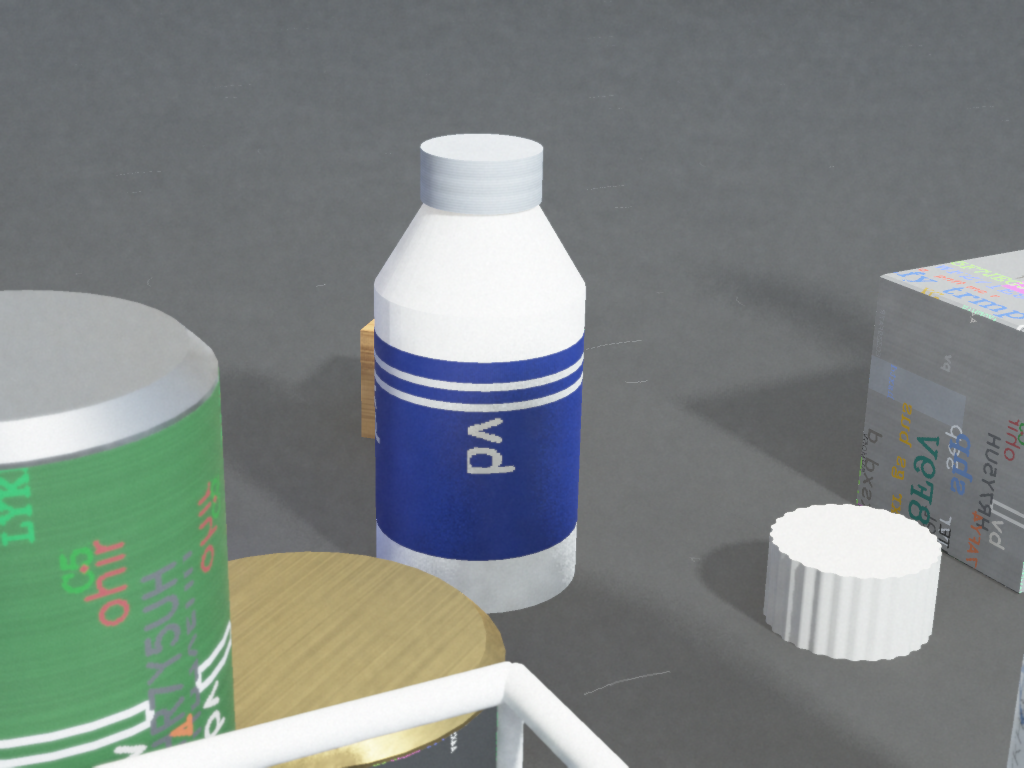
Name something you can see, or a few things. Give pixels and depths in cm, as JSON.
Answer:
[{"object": "bottle", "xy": [480, 380], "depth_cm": 39.8}]

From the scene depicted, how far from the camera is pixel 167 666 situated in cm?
23.8

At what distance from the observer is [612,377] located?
1.912ft

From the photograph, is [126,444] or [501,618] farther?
[501,618]

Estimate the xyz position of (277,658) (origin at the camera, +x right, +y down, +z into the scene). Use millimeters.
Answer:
(-47, 55, 330)

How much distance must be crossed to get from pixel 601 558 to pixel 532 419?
0.063 m

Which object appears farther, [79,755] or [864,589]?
[864,589]

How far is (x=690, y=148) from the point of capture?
0.928 meters

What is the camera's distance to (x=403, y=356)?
403 mm

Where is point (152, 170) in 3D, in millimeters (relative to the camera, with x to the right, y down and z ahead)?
(-186, -110, 854)

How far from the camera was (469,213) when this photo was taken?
0.396m

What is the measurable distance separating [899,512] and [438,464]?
0.144 metres

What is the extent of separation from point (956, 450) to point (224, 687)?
0.833 ft

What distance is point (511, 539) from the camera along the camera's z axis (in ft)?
1.361

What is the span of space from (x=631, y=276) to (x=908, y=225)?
0.165 m

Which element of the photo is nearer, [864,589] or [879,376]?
[864,589]

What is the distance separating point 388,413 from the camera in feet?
1.358

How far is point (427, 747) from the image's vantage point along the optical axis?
12.21 inches
